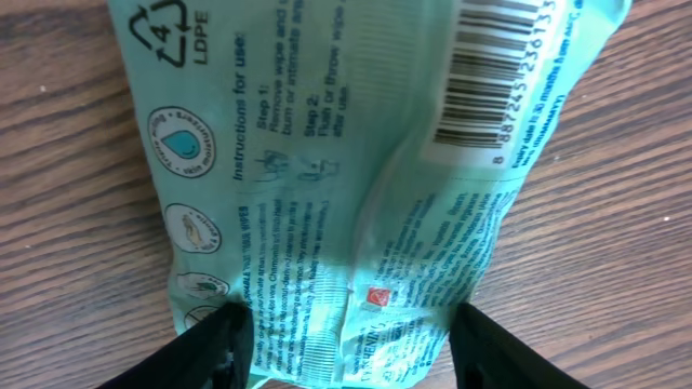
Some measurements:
The up/down move of the end effector in its own frame that lines it up with the teal wipes packet near 347,118 is 5.7 cm up.
For the fingers to line up with the teal wipes packet near 347,118, the hand should shift 0.1 cm right.
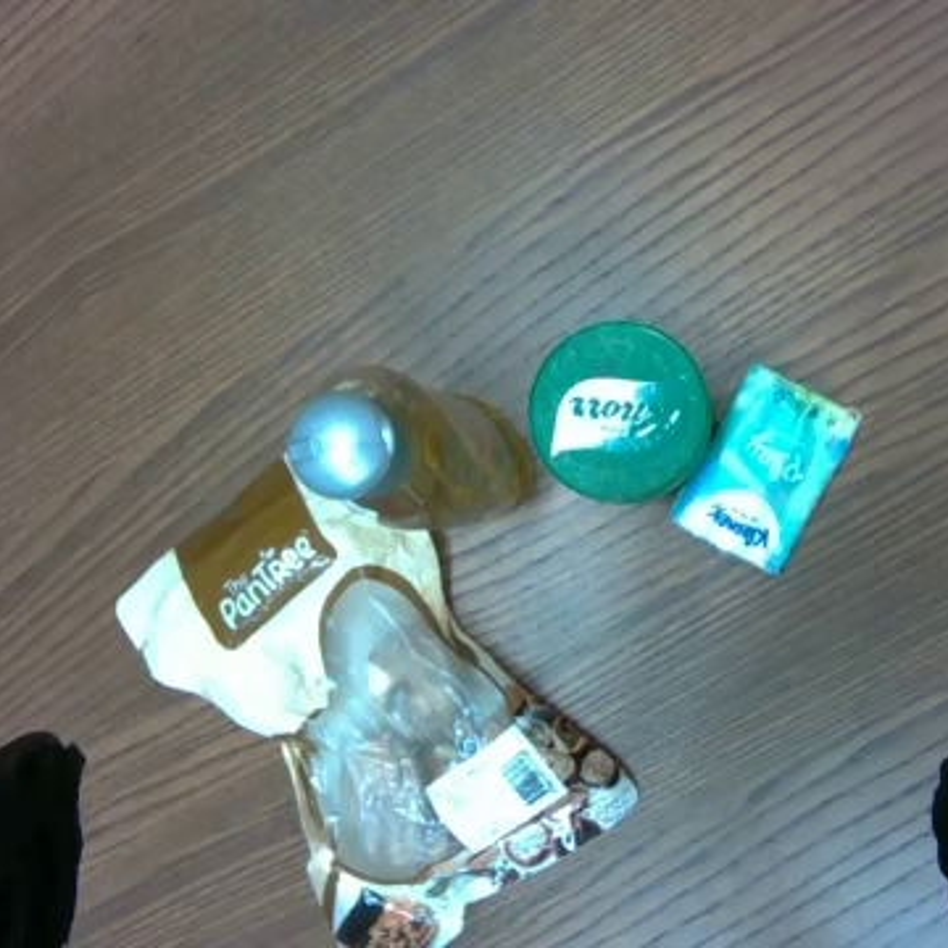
For the fingers to line up with the green-lidded jar near 622,406, the hand should shift 3.1 cm right.
